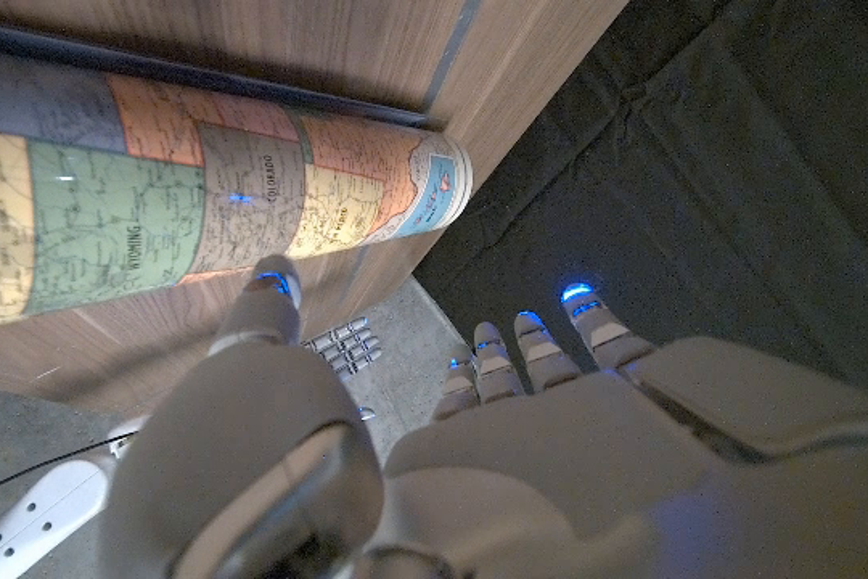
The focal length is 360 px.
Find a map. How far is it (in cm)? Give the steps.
Location: (119, 203)
Edges: (114, 296), (116, 155)
Span in the image = √((116 − 114)² + (296 − 155)²) = 141 px
Real span ≈ 6.1 cm
Distance from the camera = focal length × real span / span in the image = 360 × 6.1 / 141 = 15.6 cm
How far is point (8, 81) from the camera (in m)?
0.13
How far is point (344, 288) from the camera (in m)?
0.79
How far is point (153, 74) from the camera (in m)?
0.18
